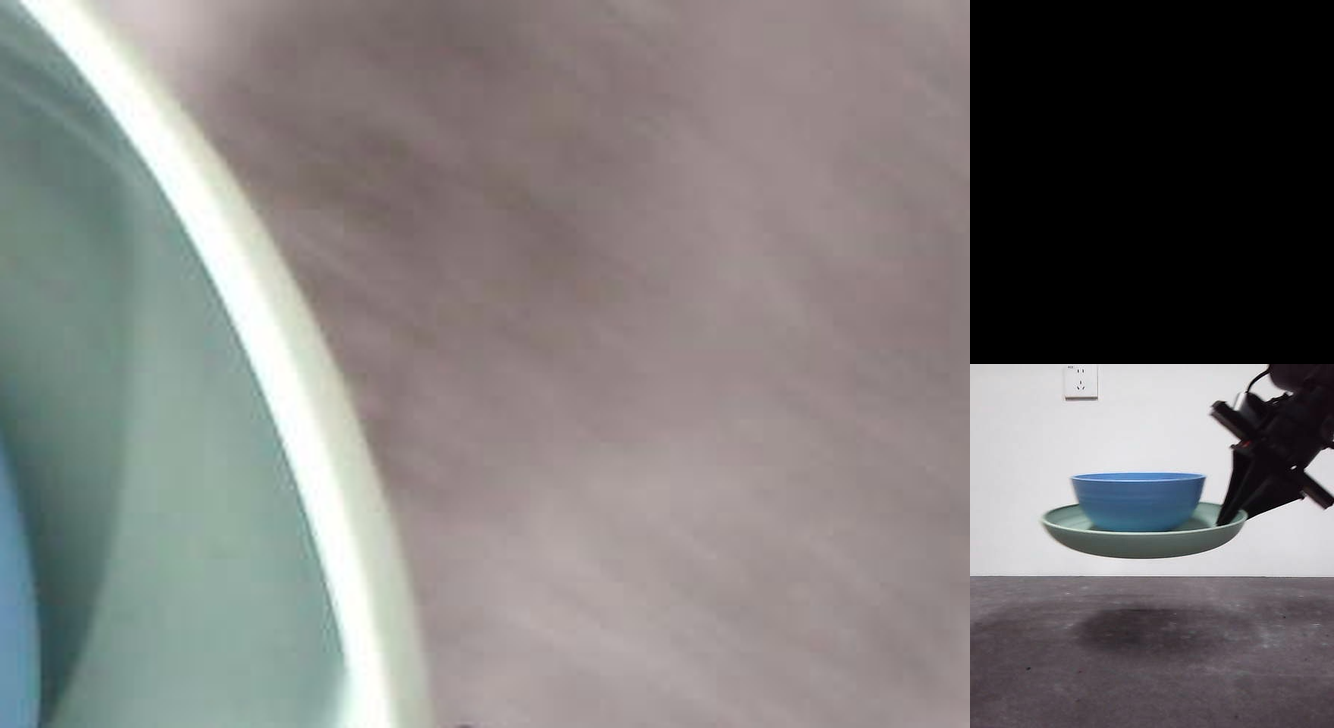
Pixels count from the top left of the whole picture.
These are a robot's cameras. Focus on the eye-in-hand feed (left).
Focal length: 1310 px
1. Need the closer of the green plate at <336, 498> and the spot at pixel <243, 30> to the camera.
The green plate at <336, 498>.
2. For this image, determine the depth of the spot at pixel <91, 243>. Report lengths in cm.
Roughly 14.3 centimeters from the viewpoint.
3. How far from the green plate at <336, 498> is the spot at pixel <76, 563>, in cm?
Somewhere around 7.4 centimeters.
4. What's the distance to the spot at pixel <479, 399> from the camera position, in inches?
It's roughly 9.3 inches from the lens.
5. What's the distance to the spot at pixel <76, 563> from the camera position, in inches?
Roughly 6.6 inches.
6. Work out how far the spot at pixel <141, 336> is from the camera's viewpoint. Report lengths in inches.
Roughly 5.6 inches.
